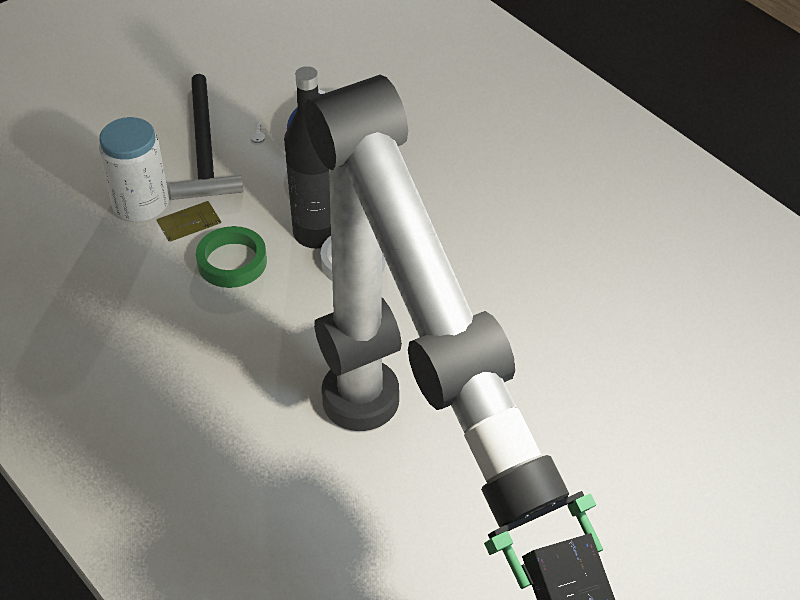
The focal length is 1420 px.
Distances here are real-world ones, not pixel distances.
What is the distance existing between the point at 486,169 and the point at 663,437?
0.561 metres

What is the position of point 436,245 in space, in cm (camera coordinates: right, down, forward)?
(3.8, -5.7, 149.5)

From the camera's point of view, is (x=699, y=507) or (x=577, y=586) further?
(x=699, y=507)

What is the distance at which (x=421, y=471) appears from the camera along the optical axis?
6.063 ft

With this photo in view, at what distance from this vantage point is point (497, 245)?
2118 millimetres

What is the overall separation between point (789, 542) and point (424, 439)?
18.89 inches

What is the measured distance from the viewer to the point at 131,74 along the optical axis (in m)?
2.392

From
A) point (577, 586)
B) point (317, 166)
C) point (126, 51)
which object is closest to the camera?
point (577, 586)

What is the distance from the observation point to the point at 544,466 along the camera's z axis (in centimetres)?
144.2

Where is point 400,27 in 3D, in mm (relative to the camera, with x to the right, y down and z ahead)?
(1, -473, 2470)

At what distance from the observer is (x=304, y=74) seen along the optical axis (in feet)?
6.288

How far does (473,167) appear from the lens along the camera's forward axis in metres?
2.232

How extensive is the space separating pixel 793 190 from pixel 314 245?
159.7 cm

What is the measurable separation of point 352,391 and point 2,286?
575 millimetres

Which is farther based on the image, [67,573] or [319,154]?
[67,573]

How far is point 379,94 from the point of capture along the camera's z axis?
150.1 centimetres

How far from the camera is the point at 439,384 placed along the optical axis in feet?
4.776

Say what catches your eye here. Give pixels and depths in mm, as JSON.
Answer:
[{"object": "bottle", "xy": [306, 171], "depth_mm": 2002}, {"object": "hammer", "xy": [204, 153], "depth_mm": 2222}]
